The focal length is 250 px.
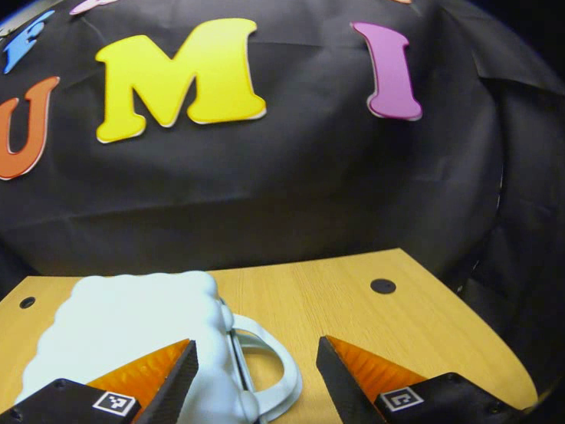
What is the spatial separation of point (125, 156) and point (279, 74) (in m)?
0.339

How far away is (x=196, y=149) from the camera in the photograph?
0.410 metres

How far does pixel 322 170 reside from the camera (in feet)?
1.524

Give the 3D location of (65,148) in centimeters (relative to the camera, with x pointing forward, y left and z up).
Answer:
(34.4, 45.0, 17.5)

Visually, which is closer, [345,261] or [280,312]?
[280,312]

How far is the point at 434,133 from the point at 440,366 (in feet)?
1.694

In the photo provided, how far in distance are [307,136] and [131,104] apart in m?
0.346

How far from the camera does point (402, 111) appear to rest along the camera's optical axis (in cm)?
42.7

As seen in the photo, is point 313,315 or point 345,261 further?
point 345,261

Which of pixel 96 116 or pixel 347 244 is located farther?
pixel 347 244

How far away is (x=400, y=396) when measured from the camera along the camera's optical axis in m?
0.059

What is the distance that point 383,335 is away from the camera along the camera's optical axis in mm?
301

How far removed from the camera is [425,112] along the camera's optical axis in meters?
0.431

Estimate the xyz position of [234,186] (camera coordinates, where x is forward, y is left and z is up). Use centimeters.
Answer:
(44.4, 8.7, 5.5)

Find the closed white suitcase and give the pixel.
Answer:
[140,328]

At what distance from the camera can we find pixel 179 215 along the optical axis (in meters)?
0.438

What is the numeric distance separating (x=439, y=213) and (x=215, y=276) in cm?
56.3

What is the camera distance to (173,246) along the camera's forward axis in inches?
17.95
